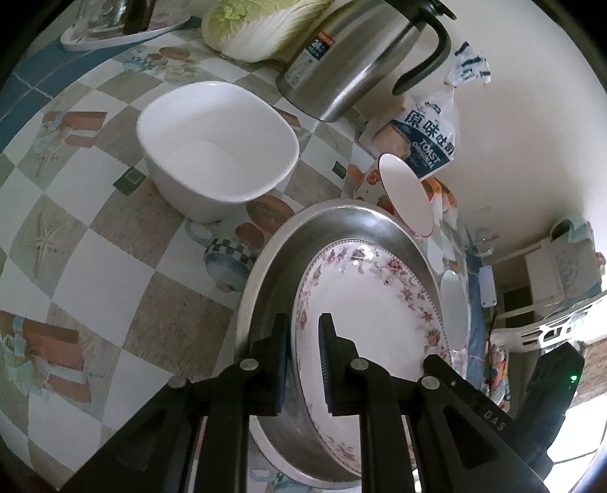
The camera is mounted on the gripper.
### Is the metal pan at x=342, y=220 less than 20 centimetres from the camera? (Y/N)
Y

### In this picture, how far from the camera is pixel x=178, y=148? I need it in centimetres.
17.2

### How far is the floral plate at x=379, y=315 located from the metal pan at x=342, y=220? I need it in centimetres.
8.7

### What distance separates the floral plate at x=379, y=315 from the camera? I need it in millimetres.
186

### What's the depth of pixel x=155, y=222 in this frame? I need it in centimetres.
14.9

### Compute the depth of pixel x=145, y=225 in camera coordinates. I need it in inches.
5.7

